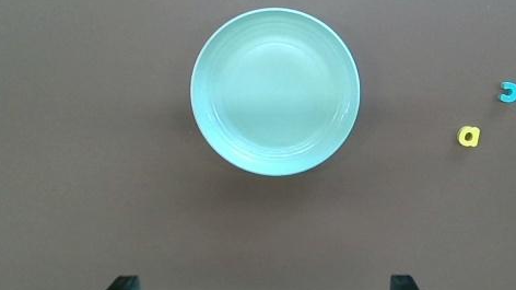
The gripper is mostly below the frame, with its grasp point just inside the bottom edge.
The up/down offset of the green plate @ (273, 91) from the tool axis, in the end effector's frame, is 7 cm up.
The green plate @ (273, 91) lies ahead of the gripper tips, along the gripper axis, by 35 cm.
